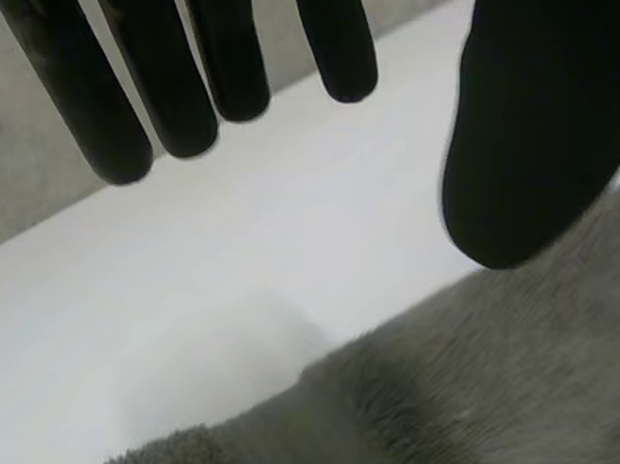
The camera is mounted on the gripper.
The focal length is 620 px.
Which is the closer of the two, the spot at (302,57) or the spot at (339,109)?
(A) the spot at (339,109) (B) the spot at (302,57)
A
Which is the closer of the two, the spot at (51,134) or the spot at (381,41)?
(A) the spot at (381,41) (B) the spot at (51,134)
B
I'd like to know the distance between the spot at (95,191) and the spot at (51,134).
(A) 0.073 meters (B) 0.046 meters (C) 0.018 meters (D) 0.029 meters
A
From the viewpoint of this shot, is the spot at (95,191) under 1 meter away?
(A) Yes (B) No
A
